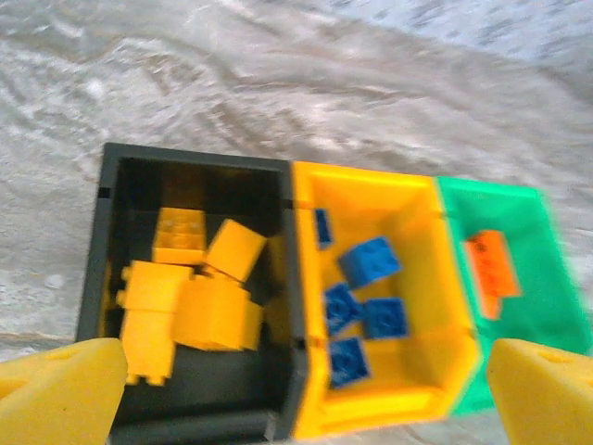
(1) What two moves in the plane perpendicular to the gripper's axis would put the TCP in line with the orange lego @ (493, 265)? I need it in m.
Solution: right by 0.178, down by 0.112
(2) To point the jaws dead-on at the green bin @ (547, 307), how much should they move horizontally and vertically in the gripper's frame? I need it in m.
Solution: right by 0.211, down by 0.130
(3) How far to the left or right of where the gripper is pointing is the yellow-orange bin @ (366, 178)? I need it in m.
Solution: right by 0.046
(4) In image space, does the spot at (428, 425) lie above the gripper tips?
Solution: no
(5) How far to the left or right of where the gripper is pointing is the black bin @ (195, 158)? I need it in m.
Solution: left by 0.072
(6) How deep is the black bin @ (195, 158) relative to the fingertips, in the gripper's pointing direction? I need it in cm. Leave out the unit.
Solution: 16.0
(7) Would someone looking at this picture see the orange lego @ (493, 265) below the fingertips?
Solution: no
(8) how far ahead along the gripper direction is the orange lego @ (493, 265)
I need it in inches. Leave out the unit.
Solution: 8.8
